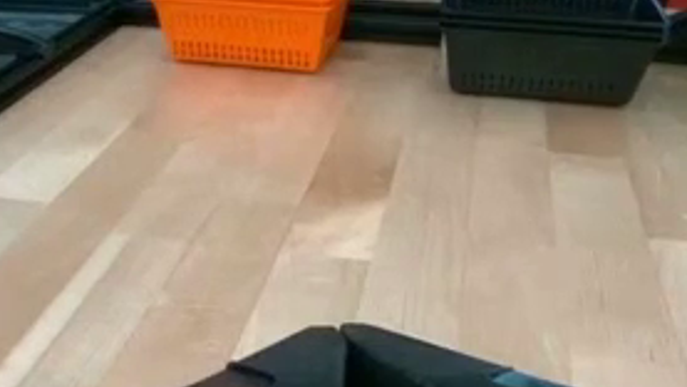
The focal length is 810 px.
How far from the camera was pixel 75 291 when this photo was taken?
1.262ft

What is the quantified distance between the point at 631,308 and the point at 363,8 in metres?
0.488

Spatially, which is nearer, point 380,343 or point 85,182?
point 380,343

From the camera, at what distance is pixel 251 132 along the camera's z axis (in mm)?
569

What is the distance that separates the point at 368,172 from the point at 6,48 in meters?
0.359

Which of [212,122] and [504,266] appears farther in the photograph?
[212,122]

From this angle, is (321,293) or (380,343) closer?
(380,343)

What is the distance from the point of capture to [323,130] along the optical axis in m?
0.577

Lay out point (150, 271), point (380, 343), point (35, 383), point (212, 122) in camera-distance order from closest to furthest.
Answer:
point (380, 343), point (35, 383), point (150, 271), point (212, 122)

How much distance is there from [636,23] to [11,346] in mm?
461

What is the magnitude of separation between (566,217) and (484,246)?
63 millimetres

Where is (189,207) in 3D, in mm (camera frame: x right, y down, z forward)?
(-91, 8, 467)

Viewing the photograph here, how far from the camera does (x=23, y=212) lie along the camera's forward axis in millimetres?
454

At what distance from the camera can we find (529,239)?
1.480 feet

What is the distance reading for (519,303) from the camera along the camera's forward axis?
39.6 centimetres

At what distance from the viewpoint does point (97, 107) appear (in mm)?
604

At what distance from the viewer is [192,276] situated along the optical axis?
401 mm

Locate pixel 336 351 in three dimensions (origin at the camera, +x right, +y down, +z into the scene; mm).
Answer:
(-1, 18, 92)

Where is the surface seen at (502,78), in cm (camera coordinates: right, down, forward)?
(11.7, -8.6, 62.0)

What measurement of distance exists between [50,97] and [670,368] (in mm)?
478

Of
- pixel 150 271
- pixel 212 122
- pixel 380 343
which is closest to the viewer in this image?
pixel 380 343

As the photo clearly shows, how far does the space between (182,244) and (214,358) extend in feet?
0.324

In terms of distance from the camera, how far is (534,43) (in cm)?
59.9
